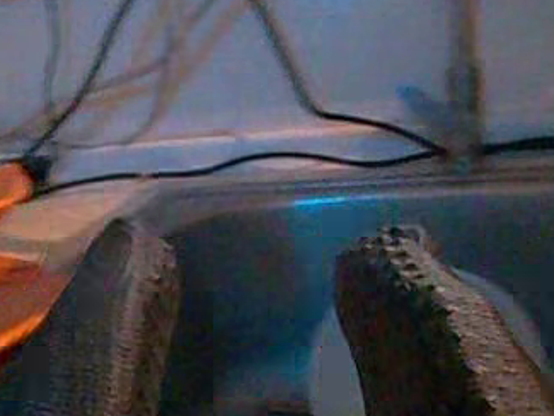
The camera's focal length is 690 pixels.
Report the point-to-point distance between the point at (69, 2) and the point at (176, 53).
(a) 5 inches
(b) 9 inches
a
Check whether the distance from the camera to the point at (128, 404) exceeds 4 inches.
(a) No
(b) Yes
a
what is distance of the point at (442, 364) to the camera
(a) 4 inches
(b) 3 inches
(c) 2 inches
b
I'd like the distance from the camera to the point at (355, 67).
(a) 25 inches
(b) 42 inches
a
